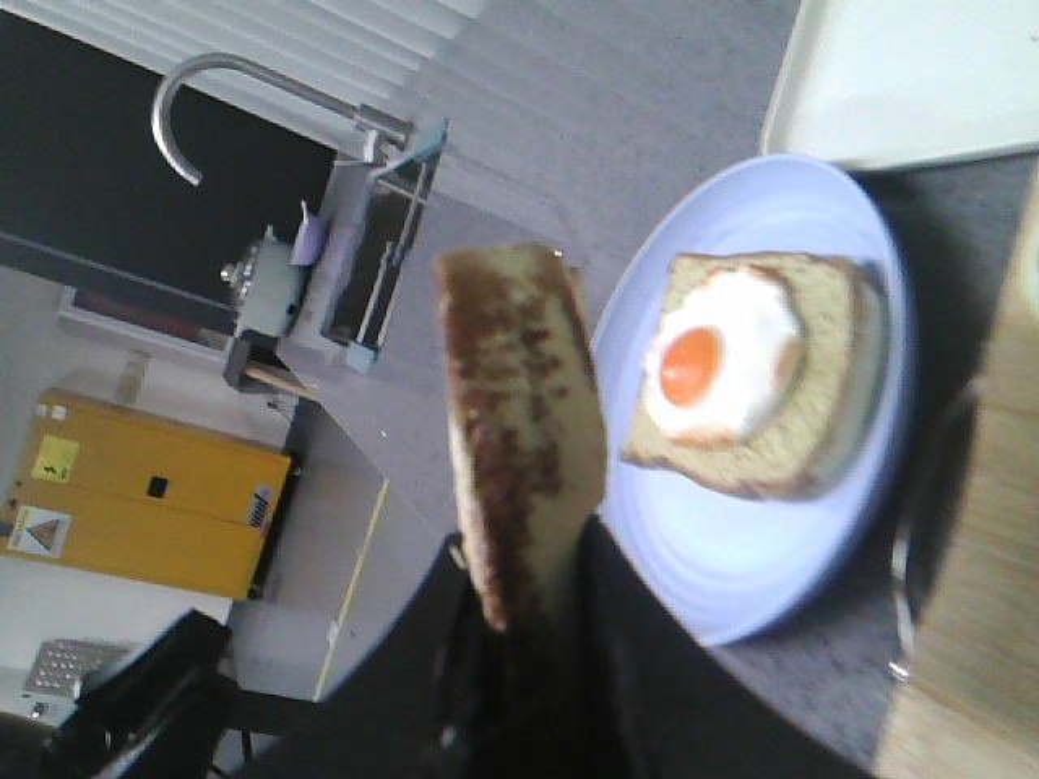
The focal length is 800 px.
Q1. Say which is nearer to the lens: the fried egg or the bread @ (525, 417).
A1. Out of the fried egg and the bread @ (525, 417), closest to the camera is the bread.

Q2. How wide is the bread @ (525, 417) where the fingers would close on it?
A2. The real-world width of the bread @ (525, 417) is close to 19 millimeters.

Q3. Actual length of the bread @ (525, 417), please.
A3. The actual length of the bread @ (525, 417) is close to 46 millimeters.

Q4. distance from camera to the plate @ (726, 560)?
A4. From where the picture was taken, the plate @ (726, 560) is about 355 millimeters away.

